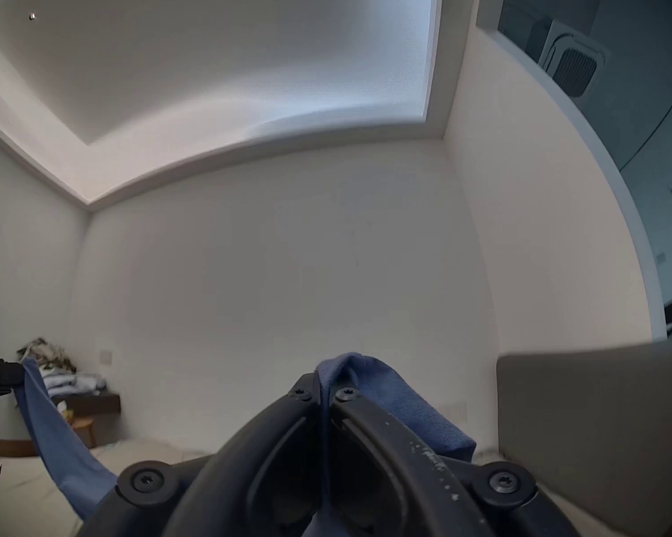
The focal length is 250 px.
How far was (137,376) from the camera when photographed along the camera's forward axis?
1.251m

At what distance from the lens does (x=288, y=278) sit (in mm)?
1303

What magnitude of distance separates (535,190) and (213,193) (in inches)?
72.14

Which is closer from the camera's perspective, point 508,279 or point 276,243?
point 508,279

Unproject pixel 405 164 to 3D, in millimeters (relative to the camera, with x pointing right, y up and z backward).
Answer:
(427, 639, -1432)

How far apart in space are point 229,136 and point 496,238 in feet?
6.243

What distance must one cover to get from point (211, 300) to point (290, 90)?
1.400 meters

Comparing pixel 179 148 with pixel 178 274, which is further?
pixel 179 148

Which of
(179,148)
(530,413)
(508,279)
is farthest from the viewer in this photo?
(179,148)

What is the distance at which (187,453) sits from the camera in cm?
101.1

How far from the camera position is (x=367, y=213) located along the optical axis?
53.33 inches

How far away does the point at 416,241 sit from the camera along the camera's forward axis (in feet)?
4.139

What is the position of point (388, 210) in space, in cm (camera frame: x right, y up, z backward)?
(29.0, 31.8, -134.4)

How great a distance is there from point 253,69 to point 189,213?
1.058 metres

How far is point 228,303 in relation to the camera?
1.313m

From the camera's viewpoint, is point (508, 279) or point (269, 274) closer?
point (508, 279)

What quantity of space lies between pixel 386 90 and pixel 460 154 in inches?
25.36

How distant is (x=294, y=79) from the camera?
1.278 meters

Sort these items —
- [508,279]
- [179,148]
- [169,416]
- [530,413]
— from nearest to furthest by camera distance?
[530,413] → [508,279] → [169,416] → [179,148]

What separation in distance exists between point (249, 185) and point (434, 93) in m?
1.279

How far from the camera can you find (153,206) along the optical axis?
1.682 meters

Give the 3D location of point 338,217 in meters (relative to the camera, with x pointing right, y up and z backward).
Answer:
(0.016, 0.281, -1.374)

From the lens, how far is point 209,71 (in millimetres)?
1091
